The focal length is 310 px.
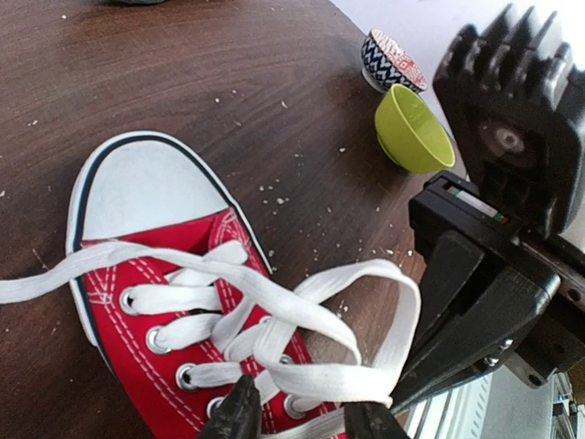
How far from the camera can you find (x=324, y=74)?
328mm

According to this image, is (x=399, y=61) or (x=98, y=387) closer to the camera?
(x=98, y=387)

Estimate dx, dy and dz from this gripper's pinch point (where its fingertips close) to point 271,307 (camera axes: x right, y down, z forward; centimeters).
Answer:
(-1.0, -2.9, -0.3)

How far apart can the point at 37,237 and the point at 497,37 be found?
17.8cm

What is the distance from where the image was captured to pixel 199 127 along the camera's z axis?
0.192m

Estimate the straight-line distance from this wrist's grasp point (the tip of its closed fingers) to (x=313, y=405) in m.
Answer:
0.012

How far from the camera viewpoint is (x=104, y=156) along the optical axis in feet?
0.335

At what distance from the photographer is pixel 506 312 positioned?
3.22 inches

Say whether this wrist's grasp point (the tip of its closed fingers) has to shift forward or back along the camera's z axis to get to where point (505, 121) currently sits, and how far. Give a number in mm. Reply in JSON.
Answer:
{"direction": "back", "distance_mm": 46}

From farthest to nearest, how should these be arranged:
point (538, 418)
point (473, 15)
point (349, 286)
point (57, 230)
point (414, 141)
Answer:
point (473, 15), point (538, 418), point (414, 141), point (349, 286), point (57, 230)

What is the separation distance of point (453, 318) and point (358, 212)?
171mm

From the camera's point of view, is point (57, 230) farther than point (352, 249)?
No

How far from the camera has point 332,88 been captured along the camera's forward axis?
0.325 m

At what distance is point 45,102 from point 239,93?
0.482 ft

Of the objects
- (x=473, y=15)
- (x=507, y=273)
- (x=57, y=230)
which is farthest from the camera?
(x=473, y=15)

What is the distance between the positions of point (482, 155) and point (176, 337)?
0.105 metres

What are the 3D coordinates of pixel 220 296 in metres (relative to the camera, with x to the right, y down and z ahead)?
(-0.029, 0.025, 0.110)

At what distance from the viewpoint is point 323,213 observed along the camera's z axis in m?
0.230

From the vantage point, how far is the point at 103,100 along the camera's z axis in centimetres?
15.4

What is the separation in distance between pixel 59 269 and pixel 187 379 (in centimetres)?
6.3

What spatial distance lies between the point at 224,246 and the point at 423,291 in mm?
76

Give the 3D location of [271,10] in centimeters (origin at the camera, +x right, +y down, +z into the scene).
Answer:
(-3.7, -28.3, 33.1)

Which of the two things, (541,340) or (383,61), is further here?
(383,61)

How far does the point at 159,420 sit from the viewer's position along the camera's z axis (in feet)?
0.270

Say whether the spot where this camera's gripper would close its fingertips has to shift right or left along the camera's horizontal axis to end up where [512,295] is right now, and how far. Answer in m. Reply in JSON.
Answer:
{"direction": "right", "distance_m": 0.068}

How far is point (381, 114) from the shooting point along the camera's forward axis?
306 mm

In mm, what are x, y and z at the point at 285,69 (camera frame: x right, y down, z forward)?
(-15, -162, 284)
